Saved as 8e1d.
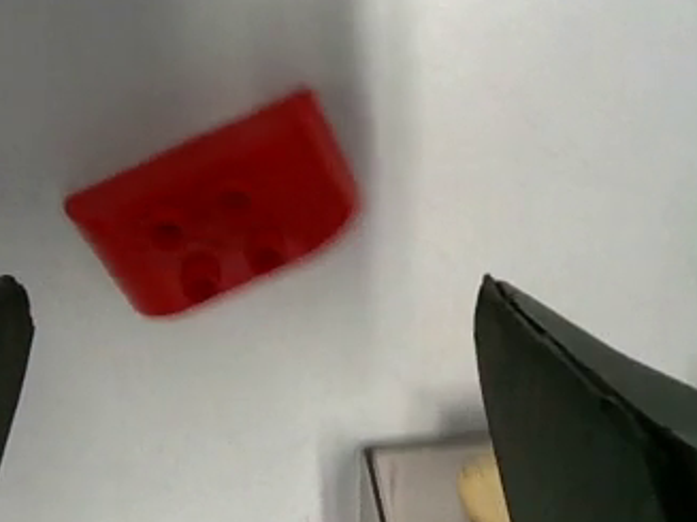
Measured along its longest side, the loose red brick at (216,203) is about 5.9 centimeters.
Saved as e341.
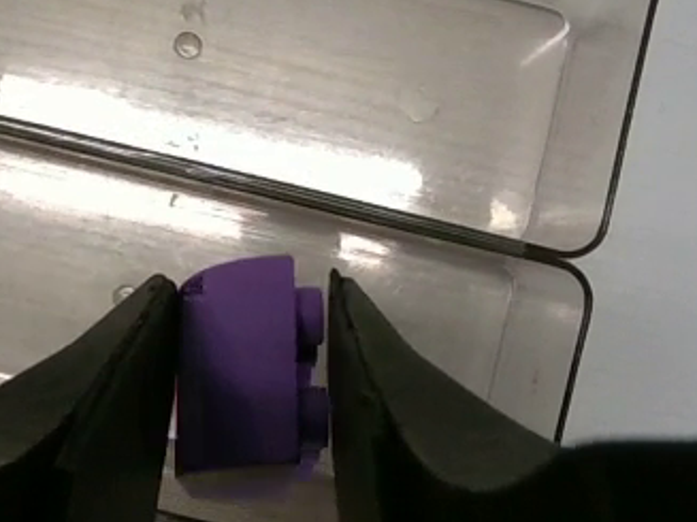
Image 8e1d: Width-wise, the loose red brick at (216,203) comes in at 3.5 centimeters.
